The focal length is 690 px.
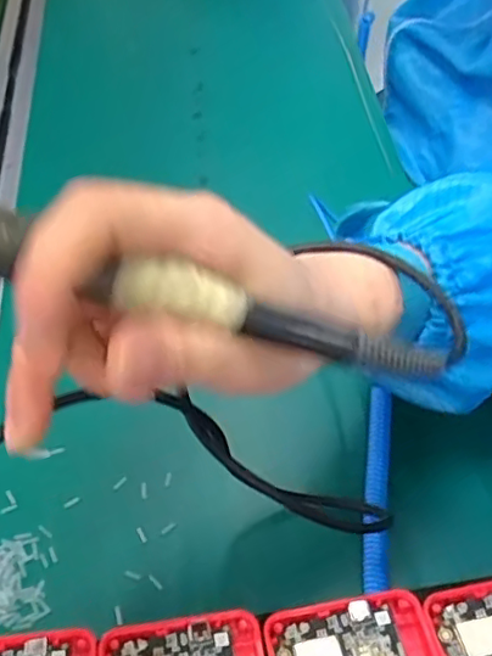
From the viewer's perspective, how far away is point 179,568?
0.343 metres

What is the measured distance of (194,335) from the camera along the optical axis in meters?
0.202

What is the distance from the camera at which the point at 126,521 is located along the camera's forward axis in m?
0.358

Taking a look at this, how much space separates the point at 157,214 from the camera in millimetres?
196

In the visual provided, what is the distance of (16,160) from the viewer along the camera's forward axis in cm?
58.5

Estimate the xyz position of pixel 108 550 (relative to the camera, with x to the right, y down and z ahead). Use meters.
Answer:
(-0.071, 0.117, 0.347)

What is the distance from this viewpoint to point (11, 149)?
59.0cm

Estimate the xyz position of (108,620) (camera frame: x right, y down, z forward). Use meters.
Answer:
(-0.067, 0.144, 0.323)

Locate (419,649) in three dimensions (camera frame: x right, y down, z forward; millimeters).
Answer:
(66, 124, 253)

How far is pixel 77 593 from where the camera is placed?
33.0 centimetres

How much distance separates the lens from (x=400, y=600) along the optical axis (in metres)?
0.263

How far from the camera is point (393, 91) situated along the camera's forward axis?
31.13 inches
